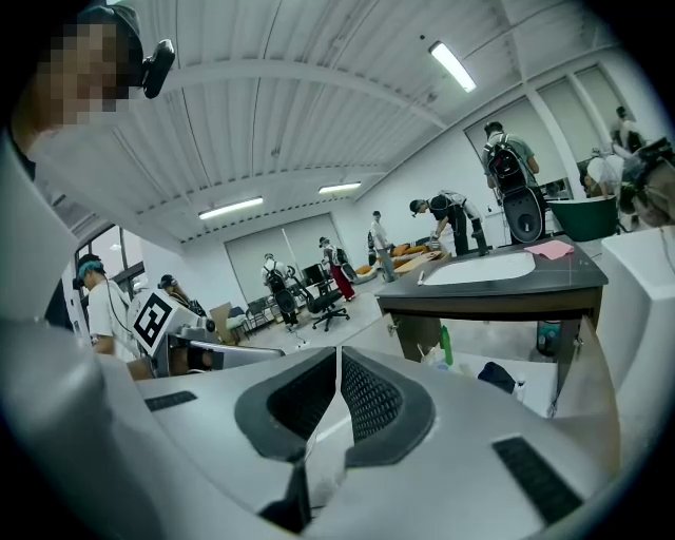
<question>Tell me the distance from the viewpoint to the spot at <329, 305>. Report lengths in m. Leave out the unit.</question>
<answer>2.62</answer>
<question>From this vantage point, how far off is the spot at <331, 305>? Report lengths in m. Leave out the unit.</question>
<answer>2.74</answer>
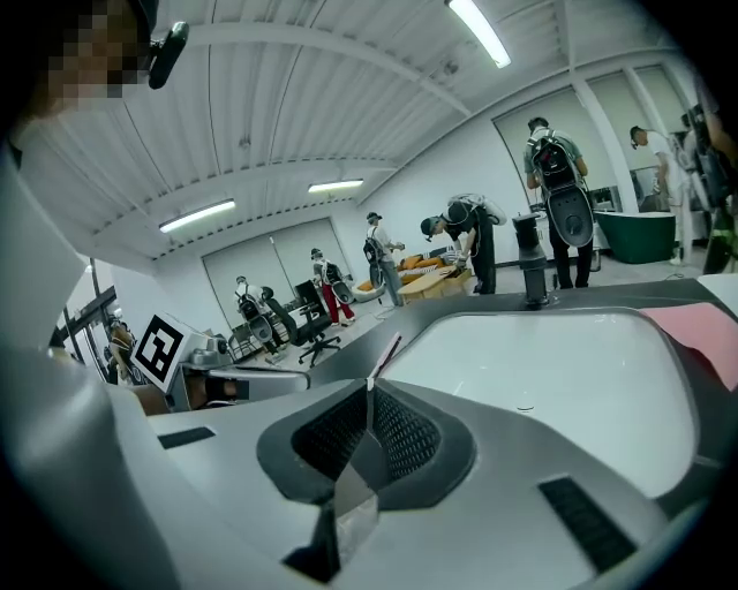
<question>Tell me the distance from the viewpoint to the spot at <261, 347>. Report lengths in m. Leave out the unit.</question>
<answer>3.30</answer>
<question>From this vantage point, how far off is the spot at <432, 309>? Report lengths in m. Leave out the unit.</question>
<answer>0.50</answer>
